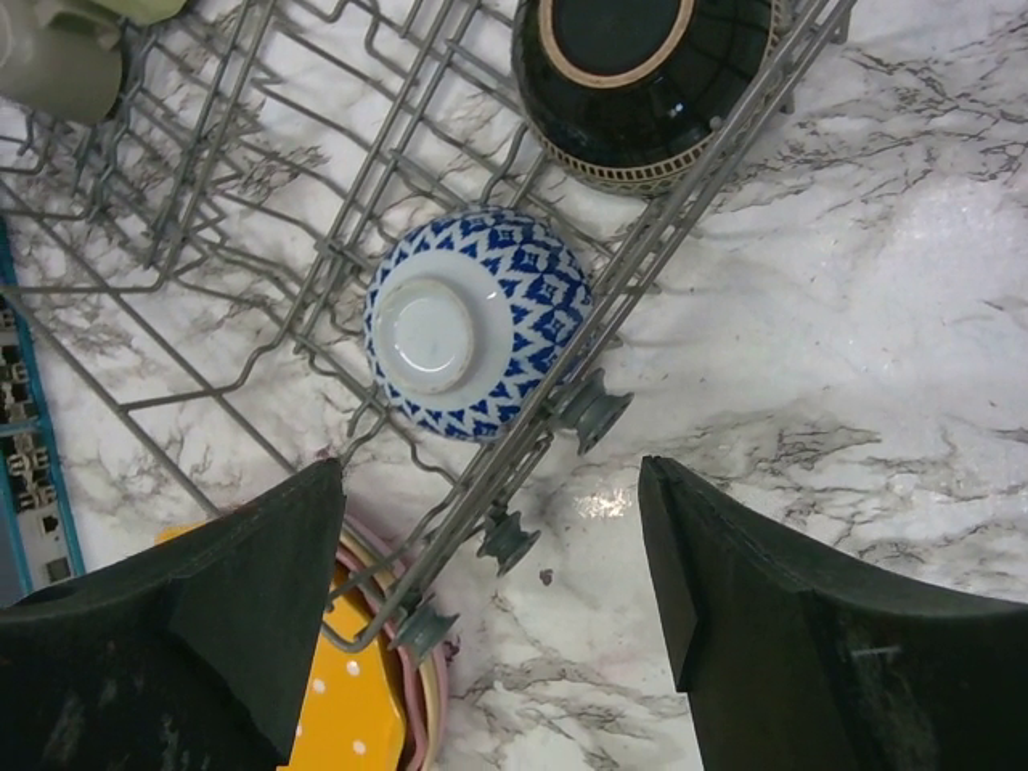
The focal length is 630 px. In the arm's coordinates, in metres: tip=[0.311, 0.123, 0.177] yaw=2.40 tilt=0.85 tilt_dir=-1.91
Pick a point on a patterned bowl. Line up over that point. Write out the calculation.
Patterned bowl: at (479, 297)
Spot straight below the gripper: (597, 422)
Gap right in the picture ≈ -0.056 m
Gap up in the picture ≈ 0.046 m
Picture right, in the arm's axes = (cos(yaw), sin(yaw)) = (cos(2.40), sin(2.40)) = (-0.737, 0.675)
Picture up, in the arm's axes = (-sin(yaw), cos(yaw)) = (-0.675, -0.737)
Move = gap right × picture right + gap up × picture up = -0.056 × (-0.737, 0.675) + 0.046 × (-0.675, -0.737) = (0.010, -0.072) m
Goal = tip + move = (0.311, 0.123) + (0.010, -0.072) = (0.321, 0.051) m
Length of the move = √(0.010² + (-0.072)²) = 0.073 m
Lined up before the move (within 0.02 m)? 0.073 ≥ 0.02, so no
